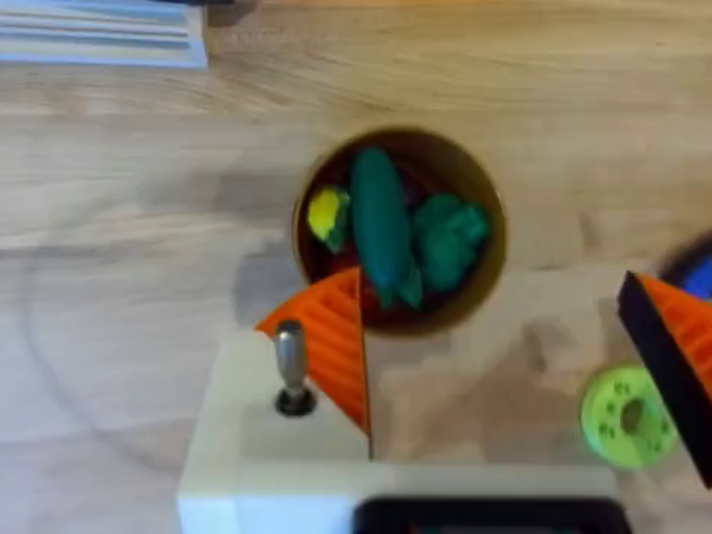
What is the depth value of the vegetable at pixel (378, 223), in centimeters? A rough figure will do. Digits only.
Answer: 33
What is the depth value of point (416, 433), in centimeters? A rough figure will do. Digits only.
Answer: 44
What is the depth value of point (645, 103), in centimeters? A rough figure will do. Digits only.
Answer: 47
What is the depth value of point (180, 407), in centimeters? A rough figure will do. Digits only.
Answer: 40
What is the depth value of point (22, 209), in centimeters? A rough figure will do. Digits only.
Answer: 38
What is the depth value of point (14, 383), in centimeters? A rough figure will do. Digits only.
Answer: 38
